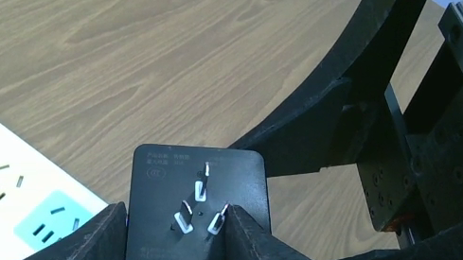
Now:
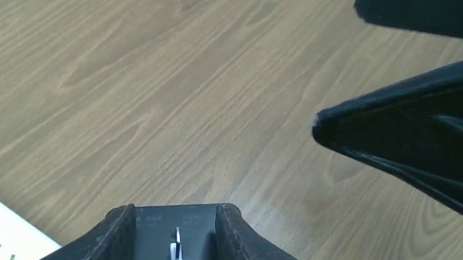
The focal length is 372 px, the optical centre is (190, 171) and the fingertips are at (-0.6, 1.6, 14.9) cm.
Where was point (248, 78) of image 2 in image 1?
[237, 63]
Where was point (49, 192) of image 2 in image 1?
[49, 133]
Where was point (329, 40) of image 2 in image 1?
[306, 44]
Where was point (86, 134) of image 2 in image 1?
[87, 88]
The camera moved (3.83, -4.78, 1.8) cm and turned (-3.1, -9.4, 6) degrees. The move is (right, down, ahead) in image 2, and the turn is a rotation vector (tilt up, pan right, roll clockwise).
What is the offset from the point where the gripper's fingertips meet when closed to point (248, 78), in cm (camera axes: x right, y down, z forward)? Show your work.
Match in image 1: (237, 63)
Lens distortion: small
Corrected for the turn = (237, 63) rotated by (3.1, 9.4, -6) degrees = (289, 29)
Parallax in y = 29 − 78 = -49 px
Pixels from centre = 29 − 171 = -142 px
Depth = (focal length × move down − pixels from centre × move ahead) / parallax = (372 × (-4.78) − (-142) × 1.8) / (-49) = (-1778.16 − (-255.6)) / (-49) = -1522.56 / (-49) = 31.1 cm
Right of the camera = (x − centre x) × depth / focal length = (248 − 190) × 31.1 / 372 = 4.8 cm
Down from the camera = (y − centre y) × depth / focal length = (78 − 171) × 31.1 / 372 = -7.8 cm
From the fingertips = (right, down, depth) − fingertips = (4.8, -7.8, 31.1) − (-0.6, 1.6, 14.9) = (5.4, -9.4, 16.2) cm
Would closing now pinch that exact spot? no
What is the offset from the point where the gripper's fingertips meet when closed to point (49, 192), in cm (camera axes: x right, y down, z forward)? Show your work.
Match in image 1: (49, 133)
Lens distortion: small
Corrected for the turn = (49, 133) rotated by (3.1, 9.4, -6) degrees = (111, 126)
Parallax in y = 126 − 192 = -66 px
Pixels from centre = 126 − 171 = -45 px
Depth = (focal length × move down − pixels from centre × move ahead) / parallax = (372 × (-4.78) − (-45) × 1.8) / (-66) = (-1778.16 − (-81)) / (-66) = -1697.16 / (-66) = 25.7 cm
Right of the camera = (x − centre x) × depth / focal length = (49 − 190) × 25.7 / 372 = -9.7 cm
Down from the camera = (y − centre y) × depth / focal length = (192 − 171) × 25.7 / 372 = 1.5 cm
From the fingertips = (right, down, depth) − fingertips = (-9.7, 1.5, 25.7) − (-0.6, 1.6, 14.9) = (-9.1, -0.1, 10.8) cm
Would closing now pinch that exact spot? no
